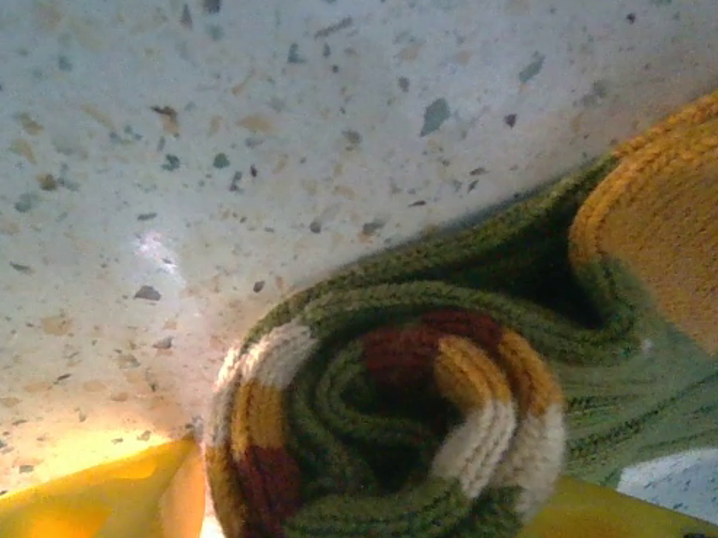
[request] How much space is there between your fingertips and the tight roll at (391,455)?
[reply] 2.3 centimetres
